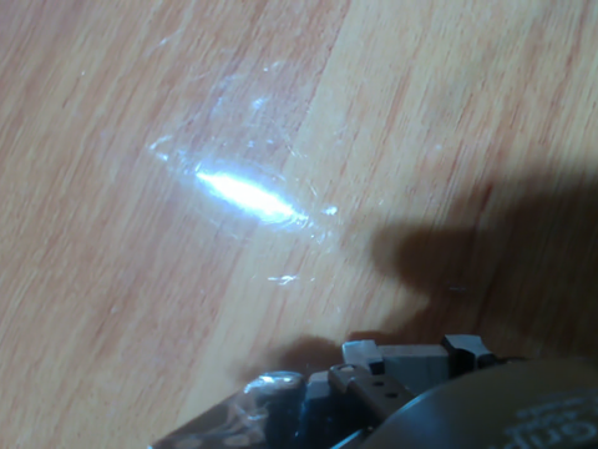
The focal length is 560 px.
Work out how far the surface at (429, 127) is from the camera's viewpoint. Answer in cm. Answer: 23.6
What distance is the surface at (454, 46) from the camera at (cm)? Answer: 23.5
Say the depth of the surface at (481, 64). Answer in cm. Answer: 23.4
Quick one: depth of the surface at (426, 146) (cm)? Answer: 23.6
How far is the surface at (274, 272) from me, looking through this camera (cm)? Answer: 24.0
